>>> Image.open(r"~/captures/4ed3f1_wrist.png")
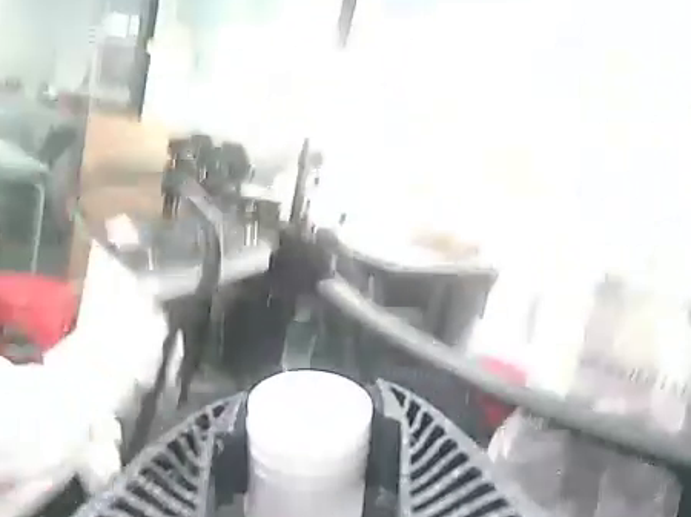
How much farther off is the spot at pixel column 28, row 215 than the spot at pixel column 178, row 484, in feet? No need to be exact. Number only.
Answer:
7
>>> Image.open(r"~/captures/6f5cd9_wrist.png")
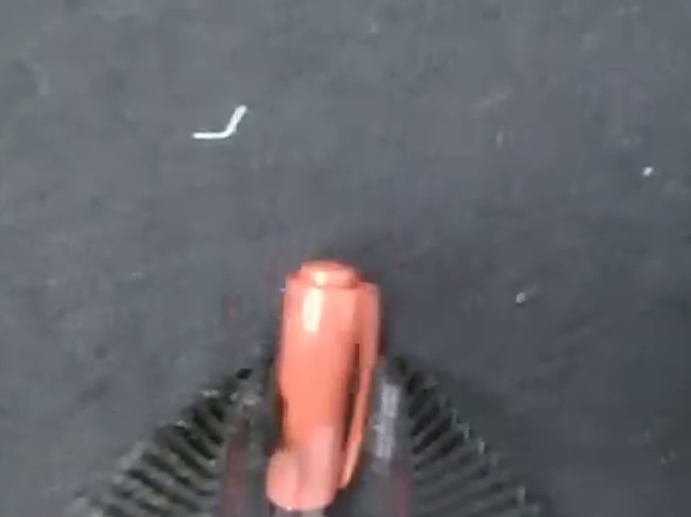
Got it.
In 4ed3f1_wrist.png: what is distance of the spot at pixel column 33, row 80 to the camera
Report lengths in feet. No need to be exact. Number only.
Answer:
7
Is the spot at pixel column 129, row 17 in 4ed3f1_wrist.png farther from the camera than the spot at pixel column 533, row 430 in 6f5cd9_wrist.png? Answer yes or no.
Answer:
yes
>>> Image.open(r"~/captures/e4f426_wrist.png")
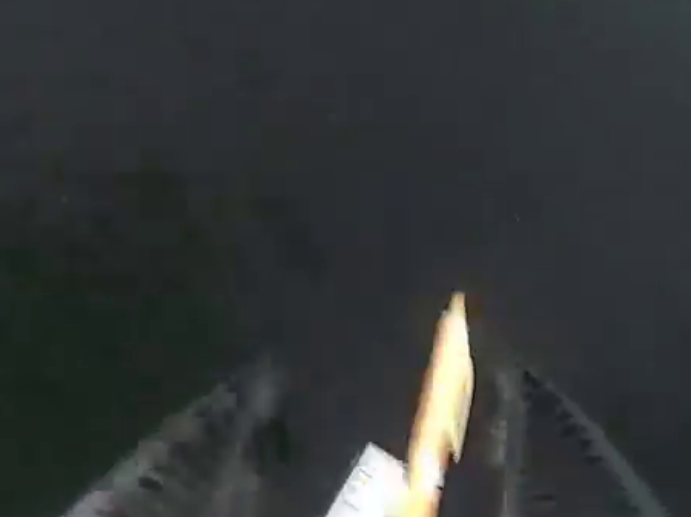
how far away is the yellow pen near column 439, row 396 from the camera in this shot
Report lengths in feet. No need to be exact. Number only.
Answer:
1
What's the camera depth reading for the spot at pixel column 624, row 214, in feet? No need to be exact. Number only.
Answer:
1
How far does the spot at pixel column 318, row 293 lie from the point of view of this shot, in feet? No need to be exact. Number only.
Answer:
1
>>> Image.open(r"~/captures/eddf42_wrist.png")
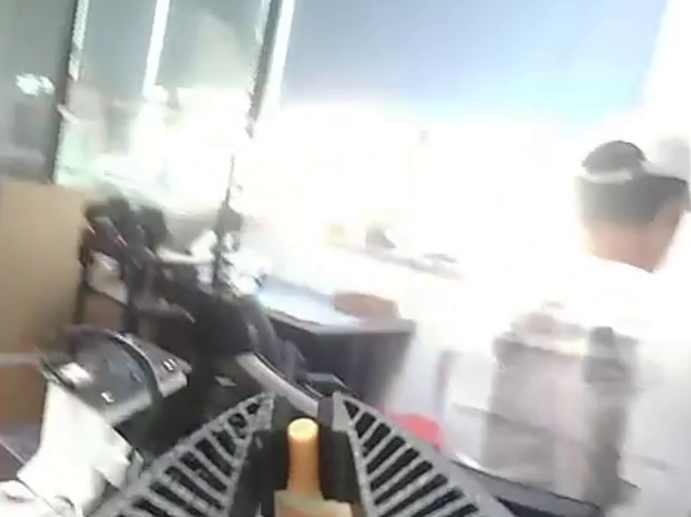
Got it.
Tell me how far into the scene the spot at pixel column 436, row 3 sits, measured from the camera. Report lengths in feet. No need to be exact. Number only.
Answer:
9
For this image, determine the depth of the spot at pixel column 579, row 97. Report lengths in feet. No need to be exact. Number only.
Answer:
8
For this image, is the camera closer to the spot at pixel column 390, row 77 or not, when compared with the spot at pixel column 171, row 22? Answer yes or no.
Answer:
yes
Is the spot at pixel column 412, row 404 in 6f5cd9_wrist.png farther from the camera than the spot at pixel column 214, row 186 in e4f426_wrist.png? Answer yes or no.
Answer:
no
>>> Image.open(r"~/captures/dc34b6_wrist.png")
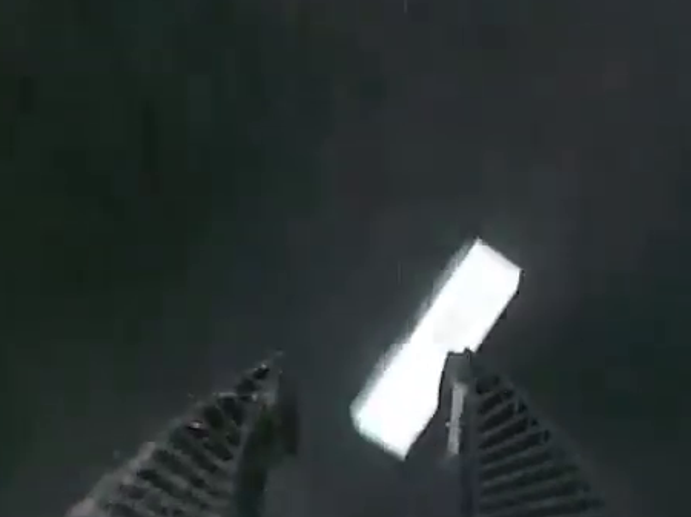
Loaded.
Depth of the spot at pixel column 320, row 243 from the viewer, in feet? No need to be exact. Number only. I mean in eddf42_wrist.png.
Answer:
10
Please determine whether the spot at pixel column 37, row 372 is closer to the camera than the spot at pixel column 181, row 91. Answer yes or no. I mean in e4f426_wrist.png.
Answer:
yes
